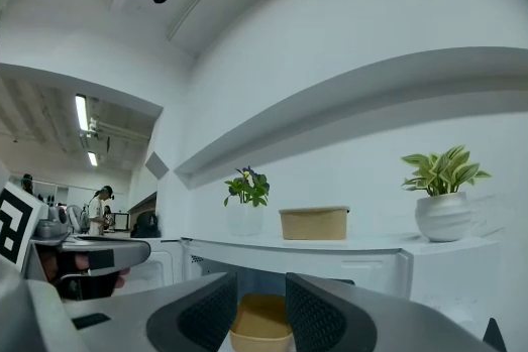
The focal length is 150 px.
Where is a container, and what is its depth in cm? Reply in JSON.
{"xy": [322, 224], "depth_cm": 20.0}
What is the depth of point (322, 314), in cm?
6.4
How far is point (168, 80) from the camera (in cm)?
129.3
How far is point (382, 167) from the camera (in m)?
0.410
